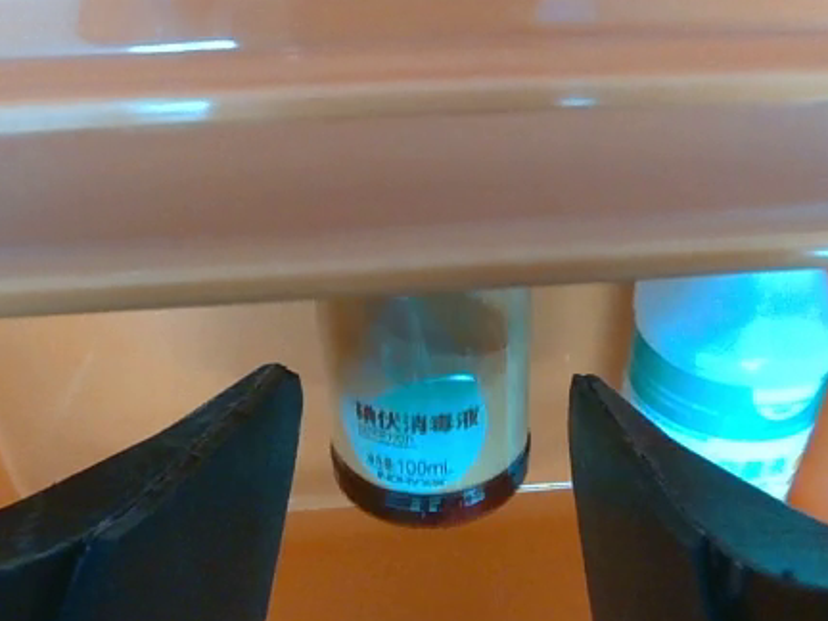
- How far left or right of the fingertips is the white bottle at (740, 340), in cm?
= right: 6.3
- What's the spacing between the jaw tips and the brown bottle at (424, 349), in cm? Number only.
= 2.9
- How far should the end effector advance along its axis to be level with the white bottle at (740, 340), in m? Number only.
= 0.019
